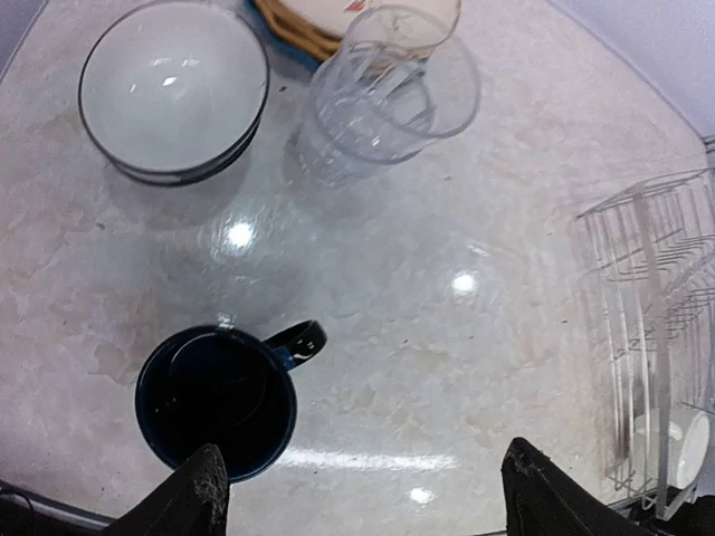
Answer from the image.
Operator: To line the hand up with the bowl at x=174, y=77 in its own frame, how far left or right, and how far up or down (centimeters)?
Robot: left by 11.1 centimeters, up by 10.2 centimeters
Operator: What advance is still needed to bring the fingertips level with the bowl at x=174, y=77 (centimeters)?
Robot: ~17.0 centimeters
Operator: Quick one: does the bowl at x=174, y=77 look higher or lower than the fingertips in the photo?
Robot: higher
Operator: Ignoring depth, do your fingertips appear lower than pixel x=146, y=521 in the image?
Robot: no
